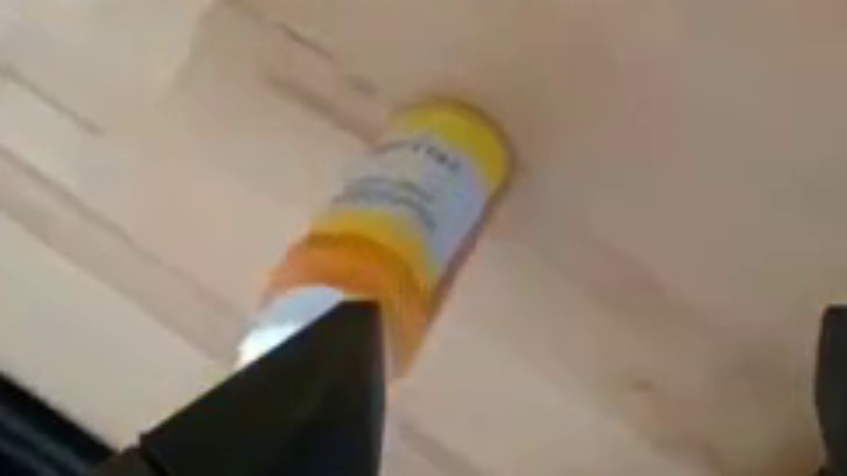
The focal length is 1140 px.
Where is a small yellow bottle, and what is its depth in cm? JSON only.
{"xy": [383, 250], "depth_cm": 23.7}
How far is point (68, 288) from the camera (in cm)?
36.8
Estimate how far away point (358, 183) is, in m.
0.258
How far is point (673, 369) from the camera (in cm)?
31.5
